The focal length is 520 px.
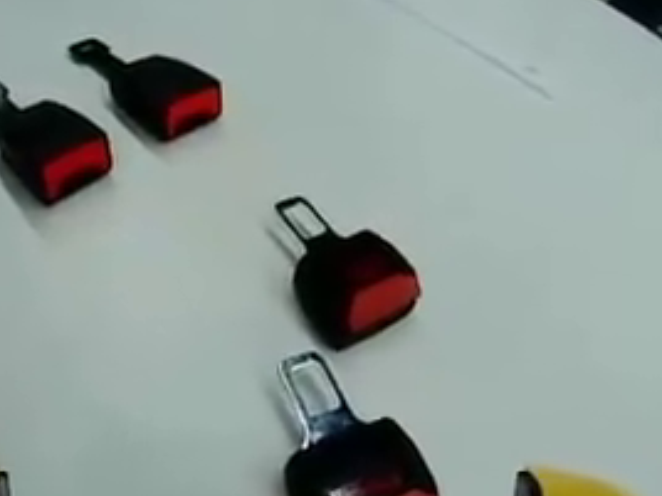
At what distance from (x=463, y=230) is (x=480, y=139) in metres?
0.125

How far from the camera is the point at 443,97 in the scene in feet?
1.496

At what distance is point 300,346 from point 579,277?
0.207 meters

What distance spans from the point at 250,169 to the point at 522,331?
0.192 m

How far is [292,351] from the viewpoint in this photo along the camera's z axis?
0.242 metres

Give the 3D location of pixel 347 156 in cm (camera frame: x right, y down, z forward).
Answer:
(1.2, -6.3, 35.7)

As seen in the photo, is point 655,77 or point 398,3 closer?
point 398,3

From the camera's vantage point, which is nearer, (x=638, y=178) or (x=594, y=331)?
(x=594, y=331)

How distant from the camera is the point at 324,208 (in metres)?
0.314

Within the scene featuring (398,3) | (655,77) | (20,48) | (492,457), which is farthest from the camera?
(655,77)

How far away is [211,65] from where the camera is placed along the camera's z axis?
40.5cm

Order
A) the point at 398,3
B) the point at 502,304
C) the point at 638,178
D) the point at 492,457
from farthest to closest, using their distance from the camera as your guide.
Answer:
the point at 398,3 > the point at 638,178 > the point at 502,304 > the point at 492,457

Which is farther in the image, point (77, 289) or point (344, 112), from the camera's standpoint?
point (344, 112)

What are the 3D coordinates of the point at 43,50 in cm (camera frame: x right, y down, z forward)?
(-24.0, -17.4, 37.8)

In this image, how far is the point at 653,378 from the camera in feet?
0.939

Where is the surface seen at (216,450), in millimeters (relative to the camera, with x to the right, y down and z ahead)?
(-45, 83, 200)

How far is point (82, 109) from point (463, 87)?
0.343 m

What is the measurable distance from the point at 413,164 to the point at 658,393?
0.760 ft

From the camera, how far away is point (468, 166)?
1.262ft

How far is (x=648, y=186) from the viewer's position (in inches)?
18.18

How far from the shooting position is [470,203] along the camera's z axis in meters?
0.354

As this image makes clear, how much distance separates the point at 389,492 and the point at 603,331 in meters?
0.197

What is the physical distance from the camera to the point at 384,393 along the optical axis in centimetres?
23.9
